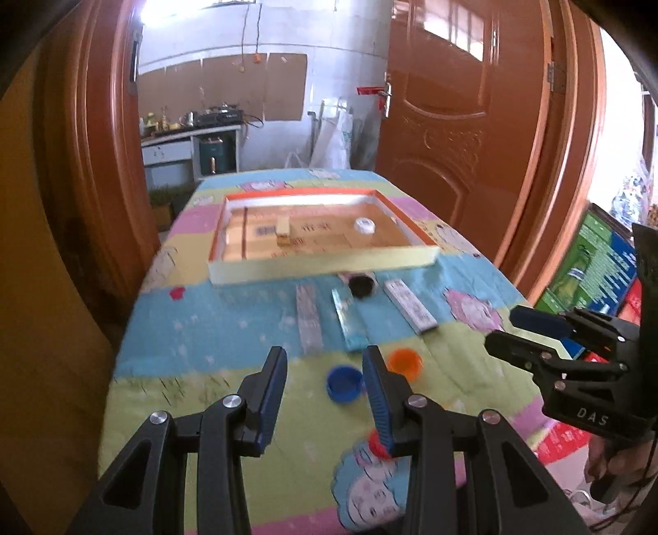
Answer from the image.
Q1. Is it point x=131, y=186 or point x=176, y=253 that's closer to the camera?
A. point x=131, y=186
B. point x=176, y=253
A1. A. point x=131, y=186

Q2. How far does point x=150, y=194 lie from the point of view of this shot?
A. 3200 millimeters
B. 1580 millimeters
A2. B. 1580 millimeters

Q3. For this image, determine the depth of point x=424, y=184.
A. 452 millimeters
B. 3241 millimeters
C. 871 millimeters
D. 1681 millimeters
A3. C. 871 millimeters

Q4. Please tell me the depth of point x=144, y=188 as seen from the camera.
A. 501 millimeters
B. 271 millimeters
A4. B. 271 millimeters

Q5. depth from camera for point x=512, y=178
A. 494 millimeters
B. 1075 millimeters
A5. A. 494 millimeters

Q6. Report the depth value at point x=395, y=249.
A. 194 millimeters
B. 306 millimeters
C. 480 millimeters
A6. B. 306 millimeters

